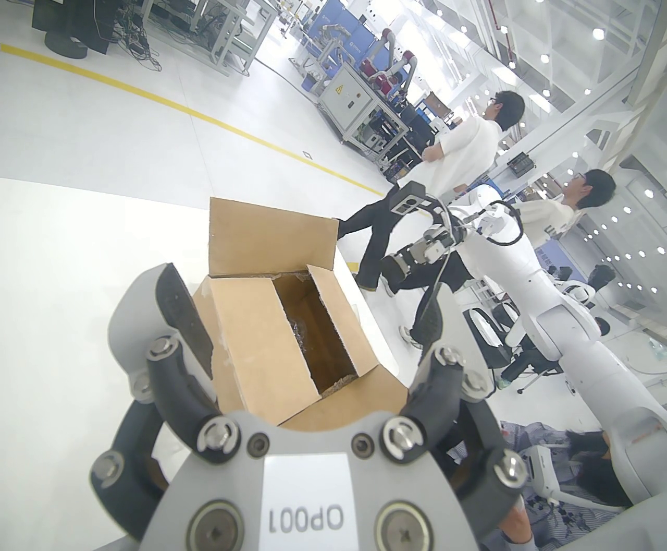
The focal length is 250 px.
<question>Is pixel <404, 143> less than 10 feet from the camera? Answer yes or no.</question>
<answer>No.</answer>
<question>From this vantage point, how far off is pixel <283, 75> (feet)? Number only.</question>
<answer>14.5</answer>
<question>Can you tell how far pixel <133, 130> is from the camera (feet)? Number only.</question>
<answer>4.9</answer>
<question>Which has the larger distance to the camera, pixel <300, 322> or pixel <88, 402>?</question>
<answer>pixel <300, 322></answer>
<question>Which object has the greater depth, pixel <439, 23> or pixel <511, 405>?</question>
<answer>pixel <439, 23></answer>
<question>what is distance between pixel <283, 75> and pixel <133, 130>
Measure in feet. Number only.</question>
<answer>13.1</answer>
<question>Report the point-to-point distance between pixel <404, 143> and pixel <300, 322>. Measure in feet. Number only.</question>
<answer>18.8</answer>
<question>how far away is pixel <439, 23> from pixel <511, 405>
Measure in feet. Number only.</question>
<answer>25.5</answer>
